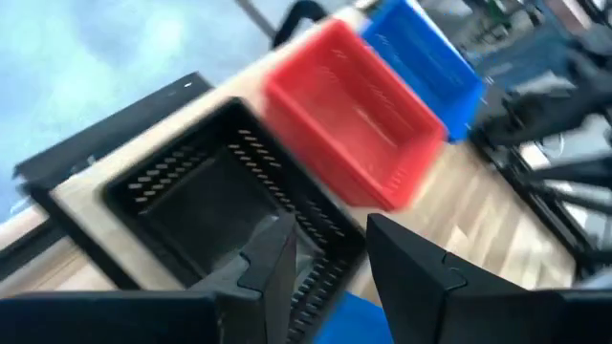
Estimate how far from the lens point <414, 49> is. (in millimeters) 391
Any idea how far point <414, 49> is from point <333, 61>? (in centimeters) 13.2
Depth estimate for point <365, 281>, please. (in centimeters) 47.1
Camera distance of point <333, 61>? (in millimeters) 326
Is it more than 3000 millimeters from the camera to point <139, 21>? nope
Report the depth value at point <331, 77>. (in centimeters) 34.6
